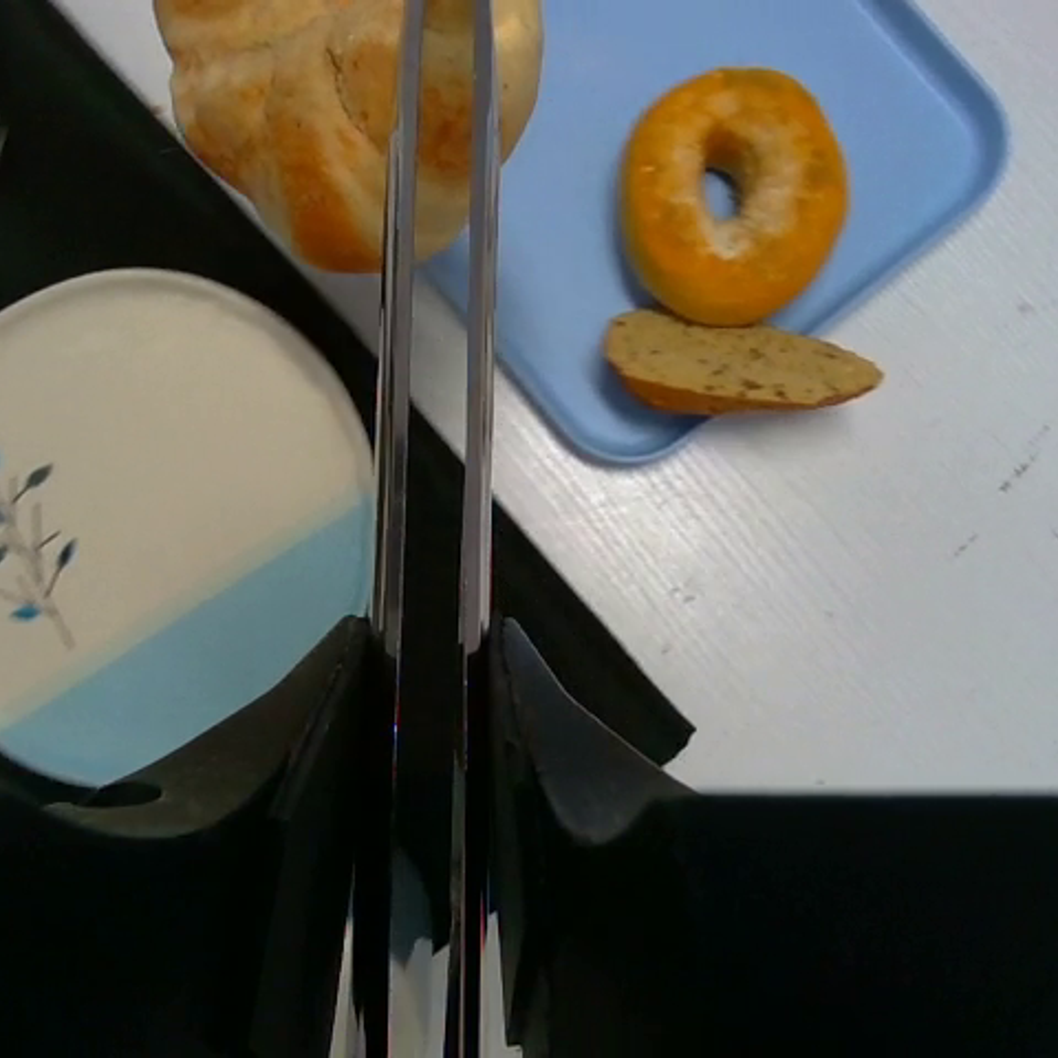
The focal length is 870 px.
longest extent of the small bread slice (millimetres):
97
